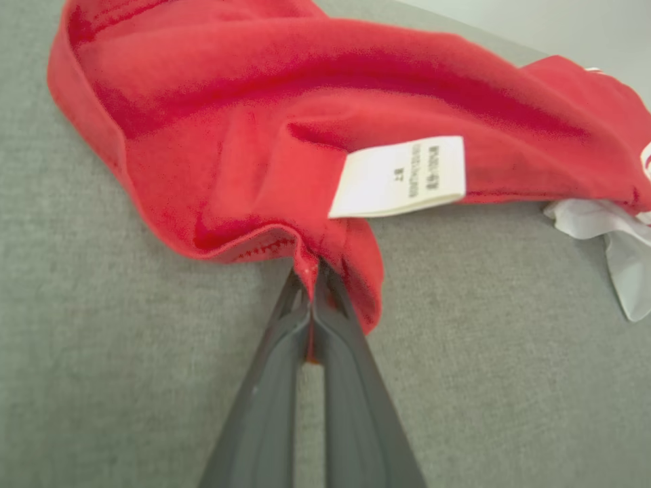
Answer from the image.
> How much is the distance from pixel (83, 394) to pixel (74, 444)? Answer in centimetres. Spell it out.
One centimetre.
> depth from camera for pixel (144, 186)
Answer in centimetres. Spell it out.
Ten centimetres.
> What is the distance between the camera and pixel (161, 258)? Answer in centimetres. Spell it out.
Ten centimetres.
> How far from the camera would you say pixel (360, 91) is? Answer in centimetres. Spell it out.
Fourteen centimetres.
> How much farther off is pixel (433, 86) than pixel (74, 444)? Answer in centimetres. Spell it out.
Seven centimetres.
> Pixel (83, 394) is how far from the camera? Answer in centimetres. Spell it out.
Eight centimetres.
